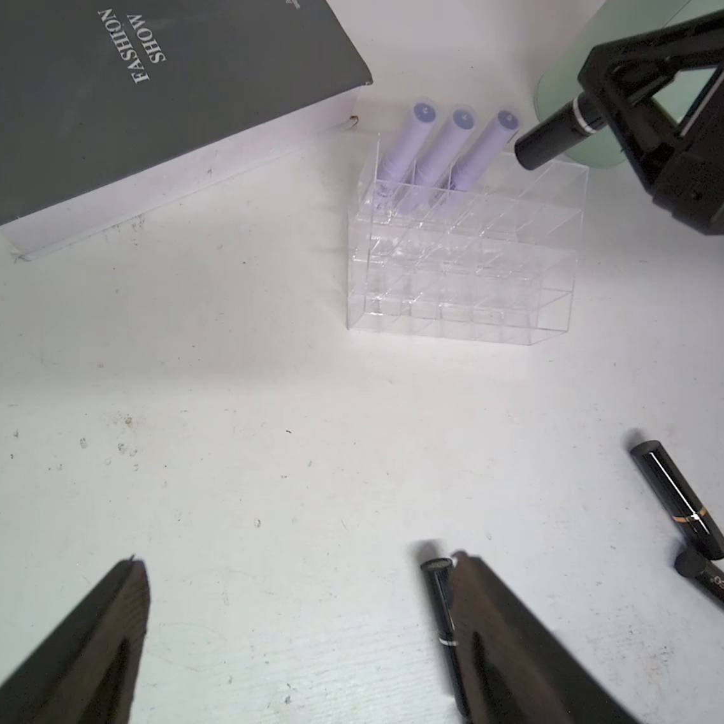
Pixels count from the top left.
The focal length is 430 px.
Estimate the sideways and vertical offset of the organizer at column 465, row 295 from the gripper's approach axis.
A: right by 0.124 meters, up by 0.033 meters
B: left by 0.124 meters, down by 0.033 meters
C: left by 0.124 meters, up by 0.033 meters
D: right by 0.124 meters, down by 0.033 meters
D
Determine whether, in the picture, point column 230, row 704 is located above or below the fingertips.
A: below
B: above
A
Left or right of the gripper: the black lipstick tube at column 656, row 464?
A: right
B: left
A
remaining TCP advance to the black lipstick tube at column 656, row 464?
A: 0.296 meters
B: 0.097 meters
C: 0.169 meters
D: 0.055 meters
C
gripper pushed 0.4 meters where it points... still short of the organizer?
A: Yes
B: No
B
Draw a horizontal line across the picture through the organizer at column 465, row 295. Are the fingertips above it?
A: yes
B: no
B
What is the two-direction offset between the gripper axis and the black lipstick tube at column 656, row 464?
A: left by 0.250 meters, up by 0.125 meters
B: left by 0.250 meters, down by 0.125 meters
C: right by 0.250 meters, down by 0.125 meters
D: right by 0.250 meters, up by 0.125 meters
C
